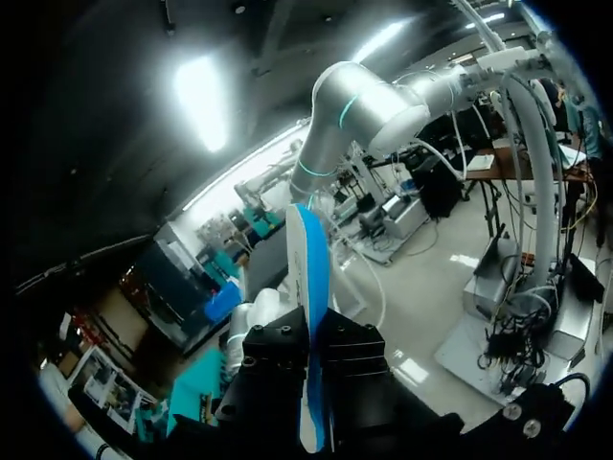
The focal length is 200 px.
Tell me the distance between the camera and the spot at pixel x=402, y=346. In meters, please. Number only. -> 1.0
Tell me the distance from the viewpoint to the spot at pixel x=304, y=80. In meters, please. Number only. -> 3.5
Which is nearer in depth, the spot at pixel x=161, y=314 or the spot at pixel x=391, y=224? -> spot at pixel x=391, y=224
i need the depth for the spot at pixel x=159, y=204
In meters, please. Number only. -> 4.4
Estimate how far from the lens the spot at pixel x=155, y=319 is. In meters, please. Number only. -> 2.7
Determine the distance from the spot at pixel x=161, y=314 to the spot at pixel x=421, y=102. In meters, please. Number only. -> 4.5
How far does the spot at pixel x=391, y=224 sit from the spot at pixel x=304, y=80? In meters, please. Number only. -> 3.9
